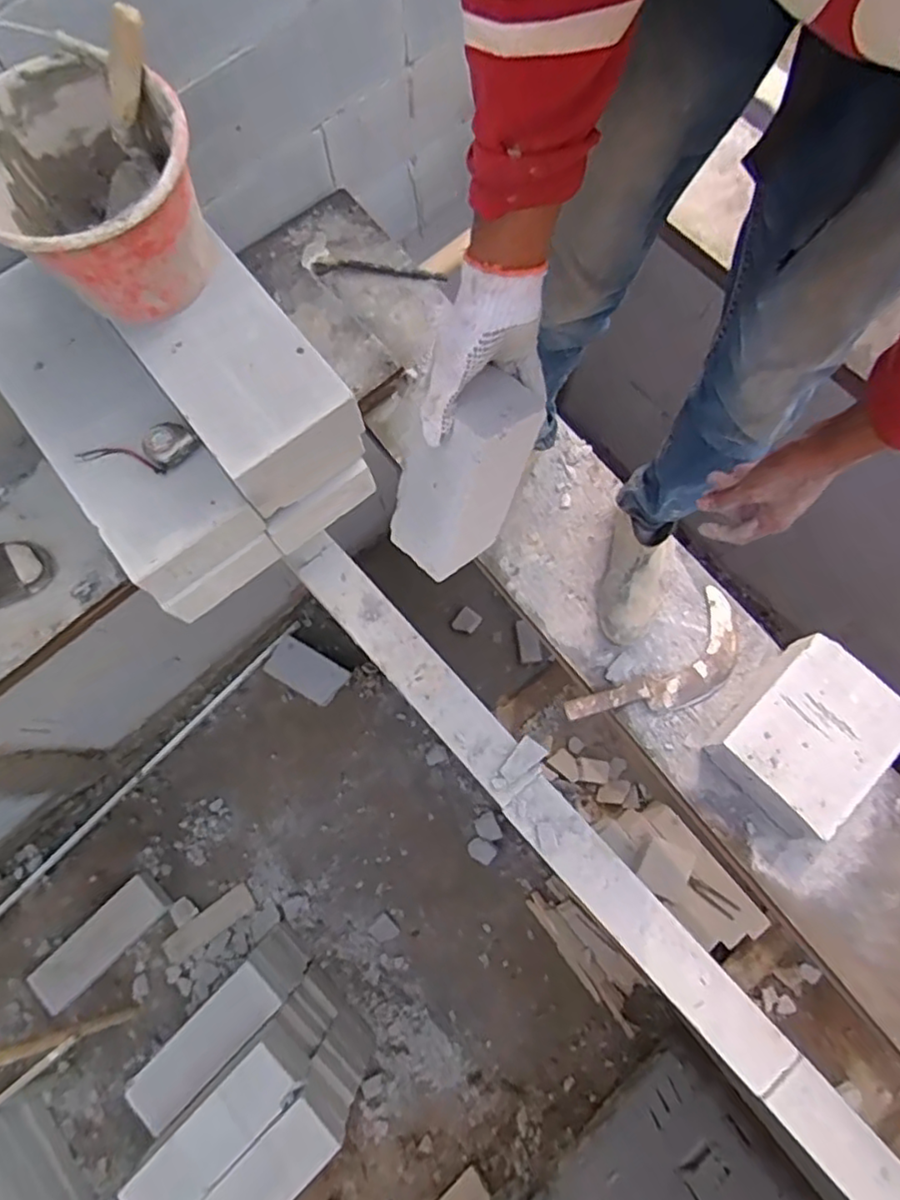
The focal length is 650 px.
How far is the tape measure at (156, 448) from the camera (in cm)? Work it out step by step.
Endpoints: (79, 461), (180, 424)
True size ≈ 15.8 cm
Apparent size = √((180 - 79)² + (461 - 424)²) = 108 px
Distance = focal length · true size / apparent size = 650 · 15.8 / 108 = 95.1 cm
